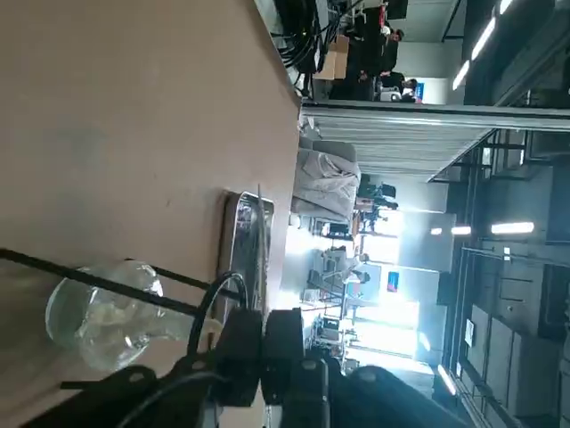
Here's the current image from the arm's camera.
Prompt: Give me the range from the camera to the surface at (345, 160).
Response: In this image, the depth of the surface at (345, 160) is roughly 1.79 m.

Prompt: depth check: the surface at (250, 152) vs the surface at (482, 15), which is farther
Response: Between the surface at (482, 15) and the surface at (250, 152), the one that lies farther from the camera is the surface at (482, 15).

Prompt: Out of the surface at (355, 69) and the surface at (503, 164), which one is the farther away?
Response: As for the surface at (355, 69) and the surface at (503, 164), the farther away is the surface at (503, 164).

